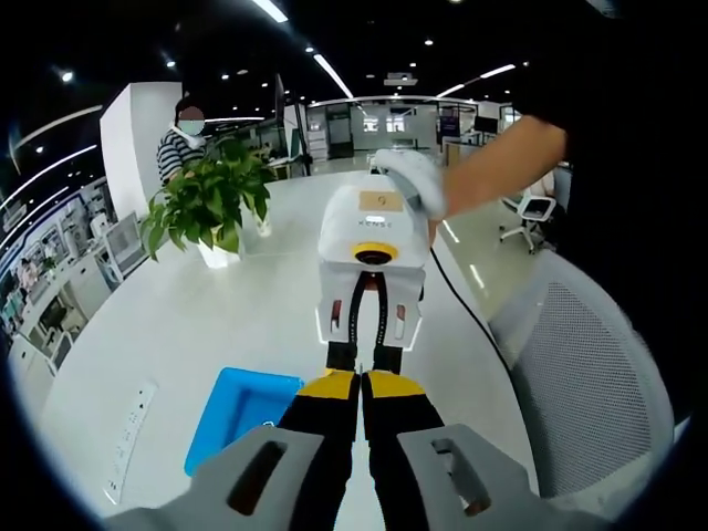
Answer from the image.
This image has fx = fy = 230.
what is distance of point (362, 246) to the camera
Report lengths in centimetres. 13.2
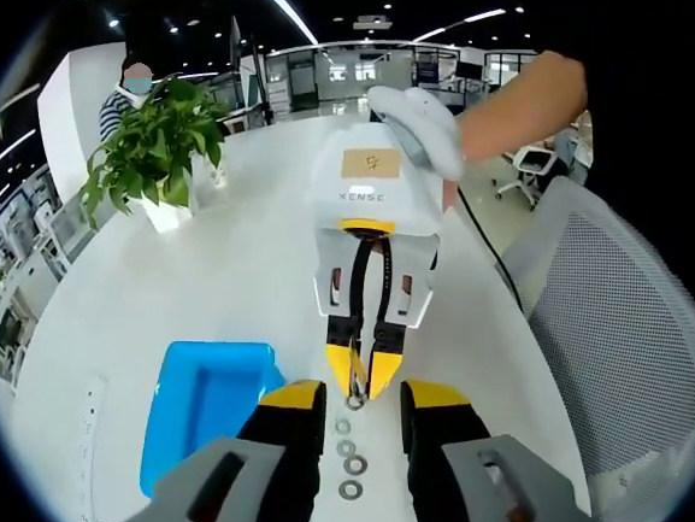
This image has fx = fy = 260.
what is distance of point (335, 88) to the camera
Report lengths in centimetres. 471.3
